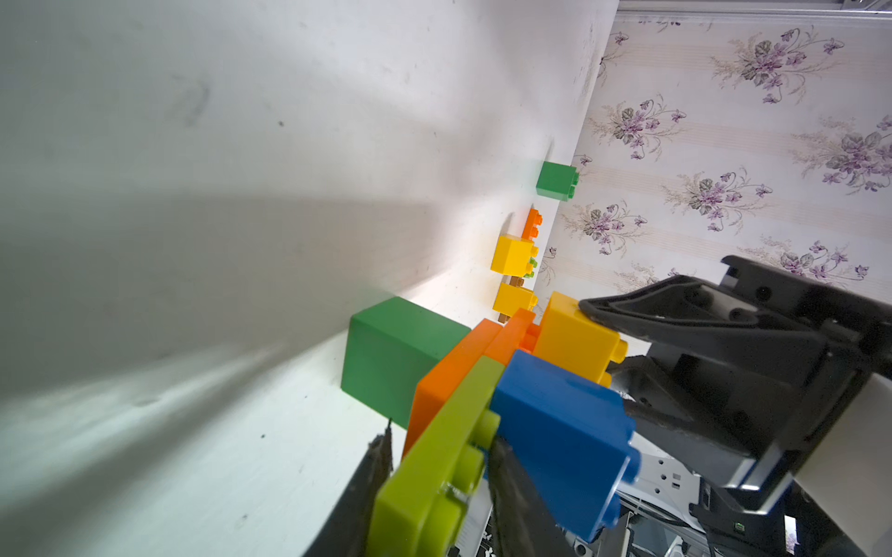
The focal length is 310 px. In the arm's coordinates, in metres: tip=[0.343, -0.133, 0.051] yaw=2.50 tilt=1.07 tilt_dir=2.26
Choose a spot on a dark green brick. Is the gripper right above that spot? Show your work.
Dark green brick: pixel (391, 357)
Where the gripper would land: (323, 378)
Error right in the image ~ 0.017 m
Error up in the image ~ 0.006 m
Image right, in the arm's axes = (cos(yaw), sin(yaw)) = (cos(2.50), sin(2.50)) = (-0.801, 0.598)
Image up, in the arm's axes = (-sin(yaw), cos(yaw)) = (-0.598, -0.801)
Move = error right * image right + error up * image up = 0.017 * (-0.801, 0.598) + 0.006 * (-0.598, -0.801) = (-0.017, 0.005) m
New position = tip + move = (0.343, -0.133) + (-0.017, 0.005) = (0.326, -0.128) m
Length of the move = sqrt((-0.017)**2 + 0.005**2) = 0.018 m
Lined up (within 0.02 m)? 0.018 < 0.02, so yes
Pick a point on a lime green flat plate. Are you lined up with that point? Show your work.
Lime green flat plate: pixel (435, 482)
Where the gripper would land: (323, 378)
Error right in the image ~ -0.017 m, ignoring height (the point only appears right of the landing spot because of the viewpoint)
Error up in the image ~ 0.031 m, ignoring height (the point only appears below the landing spot because of the viewpoint)
Image right, in the arm's axes = (cos(yaw), sin(yaw)) = (cos(2.50), sin(2.50)) = (-0.801, 0.598)
Image up, in the arm's axes = (-sin(yaw), cos(yaw)) = (-0.598, -0.801)
Move = error right * image right + error up * image up = -0.017 * (-0.801, 0.598) + 0.031 * (-0.598, -0.801) = (-0.005, -0.035) m
New position = tip + move = (0.343, -0.133) + (-0.005, -0.035) = (0.338, -0.168) m
Length of the move = sqrt((-0.005)**2 + (-0.035)**2) = 0.035 m
Lined up (within 0.02 m)? 0.035 >= 0.02, so no
